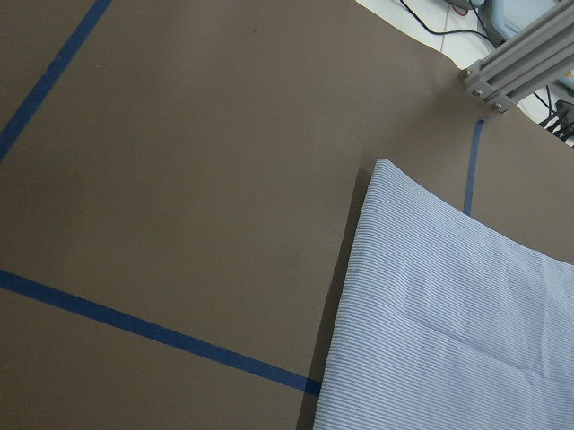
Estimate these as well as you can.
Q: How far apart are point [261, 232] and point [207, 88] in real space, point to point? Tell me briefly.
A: The estimated distance from point [207, 88] to point [261, 232] is 5.2 in.
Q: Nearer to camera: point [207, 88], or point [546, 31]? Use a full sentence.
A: Checking point [207, 88] against point [546, 31], the one with less depth is point [207, 88].
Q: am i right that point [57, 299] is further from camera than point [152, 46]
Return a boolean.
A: False
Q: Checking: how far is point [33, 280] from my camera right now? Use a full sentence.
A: In this image, the depth of point [33, 280] is roughly 10.3 in.
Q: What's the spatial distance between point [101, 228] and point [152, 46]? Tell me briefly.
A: The distance from point [101, 228] to point [152, 46] is 6.3 in.
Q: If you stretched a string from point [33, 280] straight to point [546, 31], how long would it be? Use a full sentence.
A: A string stretched from point [33, 280] to point [546, 31] would measure 19.5 in.
